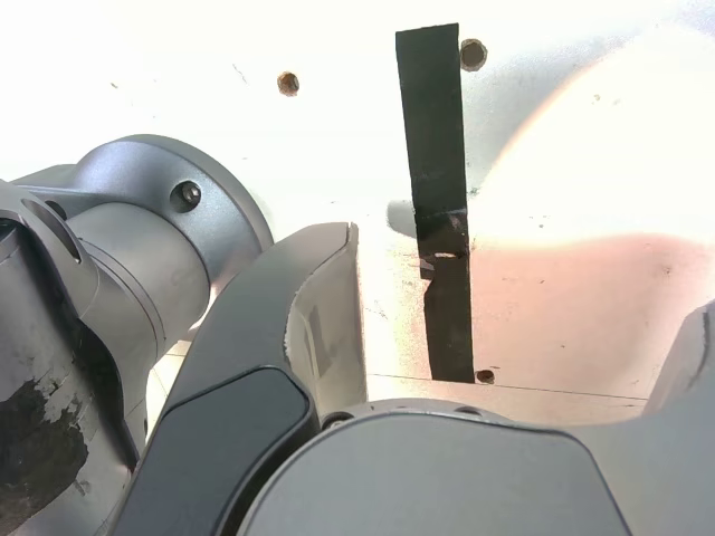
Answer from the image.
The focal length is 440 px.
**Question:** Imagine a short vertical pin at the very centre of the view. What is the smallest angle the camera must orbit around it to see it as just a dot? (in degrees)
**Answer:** Around 35 degrees.

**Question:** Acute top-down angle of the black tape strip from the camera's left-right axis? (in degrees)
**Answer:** Around 80 degrees.

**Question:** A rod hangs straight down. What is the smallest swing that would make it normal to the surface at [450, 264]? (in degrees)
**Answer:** Around 0 degrees.

